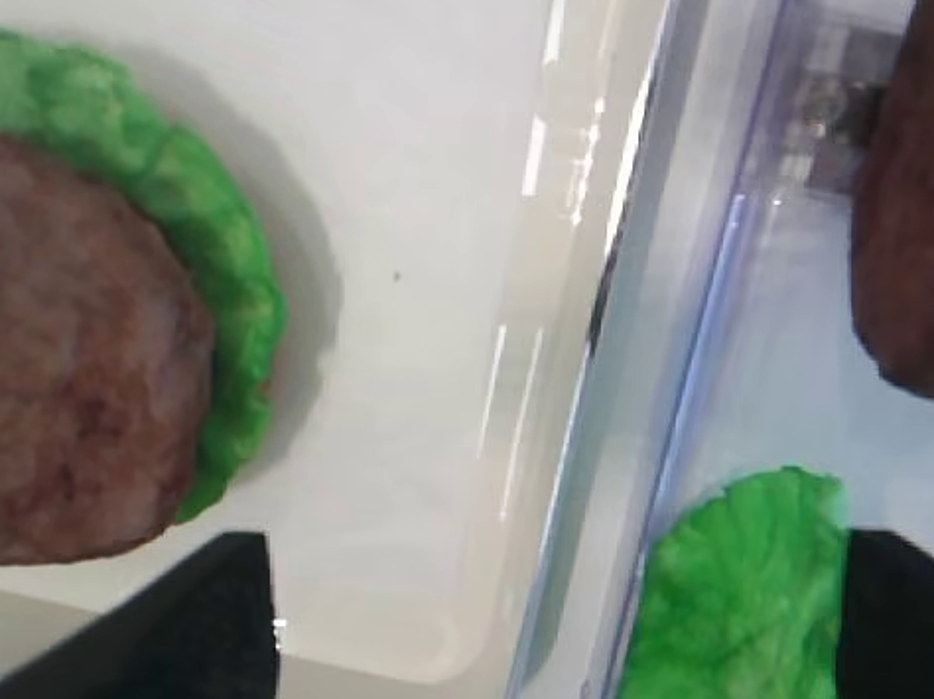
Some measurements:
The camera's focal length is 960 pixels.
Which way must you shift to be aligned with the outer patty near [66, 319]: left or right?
left

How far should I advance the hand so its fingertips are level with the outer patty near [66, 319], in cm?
7.8cm

